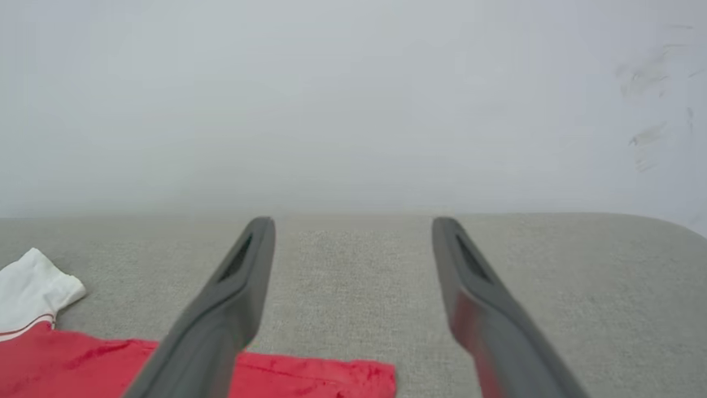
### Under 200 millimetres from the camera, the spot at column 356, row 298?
No.

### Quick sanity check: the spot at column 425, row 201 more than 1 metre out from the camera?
No.

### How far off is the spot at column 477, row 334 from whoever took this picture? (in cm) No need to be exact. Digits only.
8

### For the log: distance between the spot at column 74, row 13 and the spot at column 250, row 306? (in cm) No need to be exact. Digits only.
67

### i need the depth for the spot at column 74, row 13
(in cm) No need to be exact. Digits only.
56

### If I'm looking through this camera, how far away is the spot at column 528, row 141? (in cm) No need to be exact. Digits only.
58

